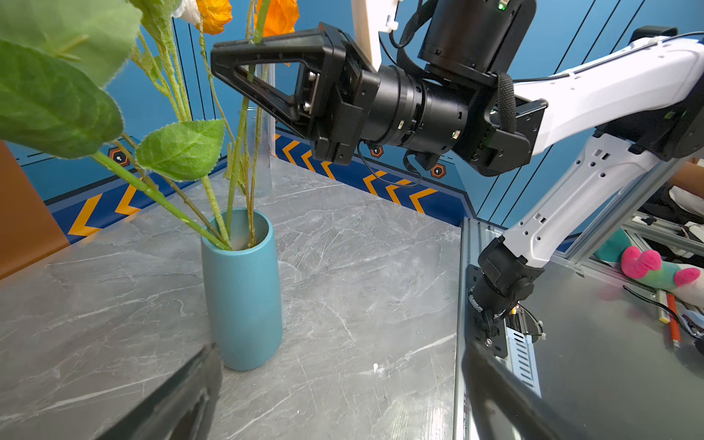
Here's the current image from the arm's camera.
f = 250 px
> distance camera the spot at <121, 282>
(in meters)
It's 0.429 meters away.
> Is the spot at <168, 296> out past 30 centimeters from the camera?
Yes.
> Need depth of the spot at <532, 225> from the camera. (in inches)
Roughly 15.3 inches from the viewpoint.
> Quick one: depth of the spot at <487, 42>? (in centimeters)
Approximately 17.8 centimeters.
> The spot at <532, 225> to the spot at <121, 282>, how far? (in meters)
Approximately 0.692 meters.
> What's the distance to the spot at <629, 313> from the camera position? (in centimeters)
About 56.6 centimeters.
